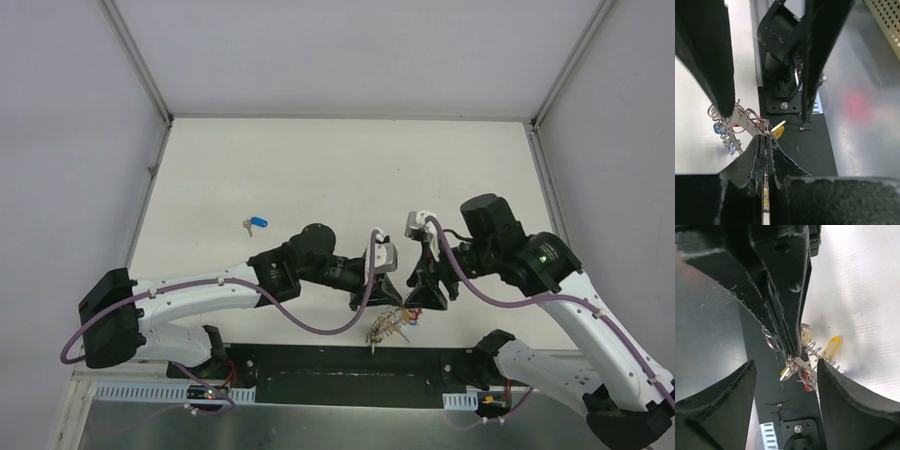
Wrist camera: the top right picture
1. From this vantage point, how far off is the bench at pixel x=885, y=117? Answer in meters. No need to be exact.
0.46 m
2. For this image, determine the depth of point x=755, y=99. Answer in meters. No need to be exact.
0.39 m
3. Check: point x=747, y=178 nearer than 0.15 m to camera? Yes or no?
yes
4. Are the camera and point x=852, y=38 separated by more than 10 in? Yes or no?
yes
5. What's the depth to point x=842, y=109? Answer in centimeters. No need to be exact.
44 cm
